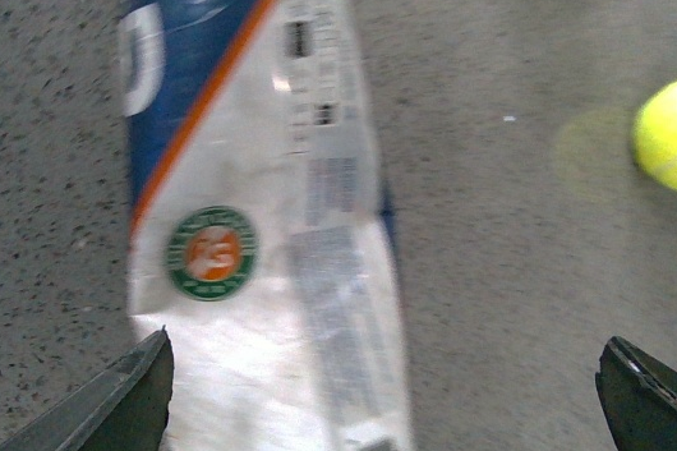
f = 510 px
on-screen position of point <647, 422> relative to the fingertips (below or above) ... below
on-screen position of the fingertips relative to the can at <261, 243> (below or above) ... below
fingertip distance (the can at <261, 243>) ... 0.06 m
